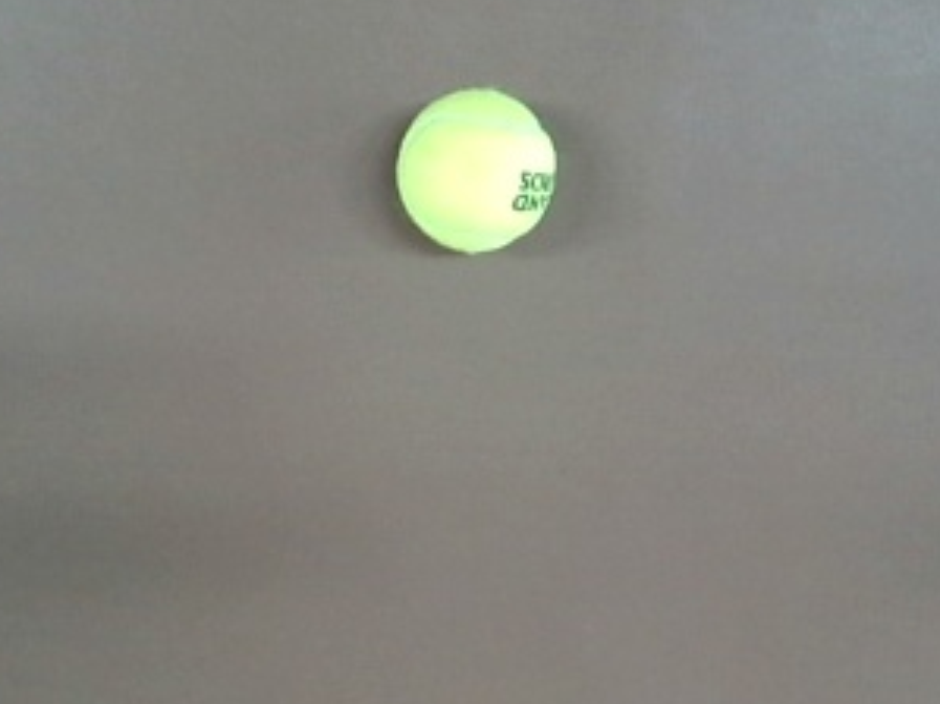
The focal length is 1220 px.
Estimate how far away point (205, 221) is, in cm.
56.3
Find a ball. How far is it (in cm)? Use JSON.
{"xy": [476, 174], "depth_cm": 50.2}
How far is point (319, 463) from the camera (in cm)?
58.4
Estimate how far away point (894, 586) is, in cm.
59.9
